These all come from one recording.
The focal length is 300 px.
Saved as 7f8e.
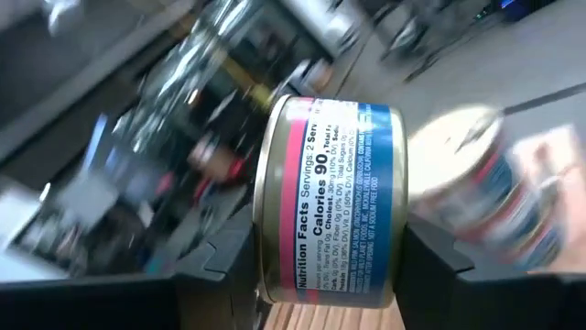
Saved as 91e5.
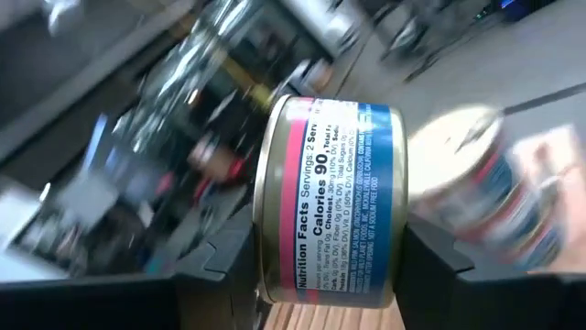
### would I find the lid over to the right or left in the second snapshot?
right

